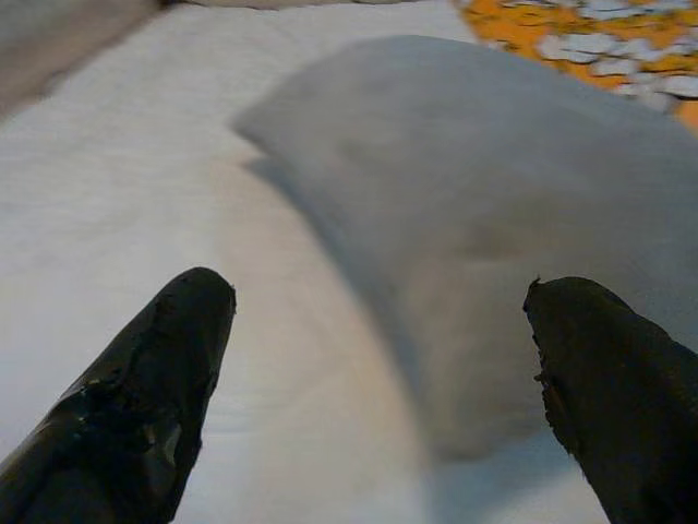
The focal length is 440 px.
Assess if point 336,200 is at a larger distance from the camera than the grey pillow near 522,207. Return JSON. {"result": true}
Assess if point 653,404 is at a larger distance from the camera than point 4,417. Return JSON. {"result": false}
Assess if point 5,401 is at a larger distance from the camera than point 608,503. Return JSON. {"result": true}
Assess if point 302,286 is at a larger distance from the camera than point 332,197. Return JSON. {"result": true}
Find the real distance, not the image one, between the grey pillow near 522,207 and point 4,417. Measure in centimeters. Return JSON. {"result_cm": 33.4}
